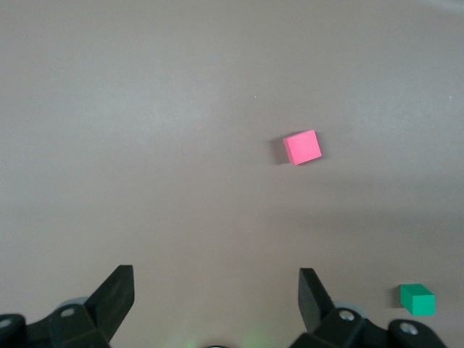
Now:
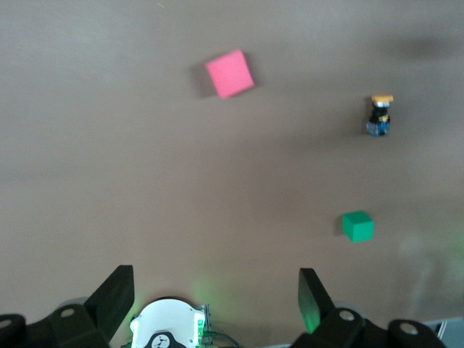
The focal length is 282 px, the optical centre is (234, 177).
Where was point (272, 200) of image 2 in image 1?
[330, 260]
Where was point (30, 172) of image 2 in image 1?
[134, 210]
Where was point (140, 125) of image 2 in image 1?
[225, 181]
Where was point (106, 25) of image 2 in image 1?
[214, 108]
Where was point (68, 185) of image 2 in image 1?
[160, 224]
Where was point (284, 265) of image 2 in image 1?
hidden
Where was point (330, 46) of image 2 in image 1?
[386, 131]
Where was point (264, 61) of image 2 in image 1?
[330, 140]
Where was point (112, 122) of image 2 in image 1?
[204, 176]
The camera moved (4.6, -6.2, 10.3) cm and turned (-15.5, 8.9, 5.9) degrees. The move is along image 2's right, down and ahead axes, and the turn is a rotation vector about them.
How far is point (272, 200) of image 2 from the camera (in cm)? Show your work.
In image 1: (330, 260)
Lens distortion: small
Corrected for the turn = (330, 260) rotated by (15.5, -8.9, -5.9) degrees = (284, 173)
Shift in y = 173 - 200 = -27 px
Pixels from centre = 173 - 177 = -4 px
Depth = (focal length · move down - pixels from centre · move ahead) / shift = (282 · (-6.2) - (-4) · 10.3) / (-27) = (-1748.4 - (-41.2)) / (-27) = -1707.2 / (-27) = 63.2 cm
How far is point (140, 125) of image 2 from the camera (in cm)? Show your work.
In image 1: (225, 181)
Lens distortion: small
Corrected for the turn = (225, 181) rotated by (15.5, -8.9, -5.9) degrees = (176, 106)
Shift in x = 176 - 140 = 36 px
Pixels from centre = 176 - 234 = -58 px
Depth = (focal length · move right - pixels from centre · move ahead) / shift = (282 · 4.6 - (-58) · 10.3) / 36 = (1297.2 - (-597.4)) / 36 = 1894.6 / 36 = 52.6 cm
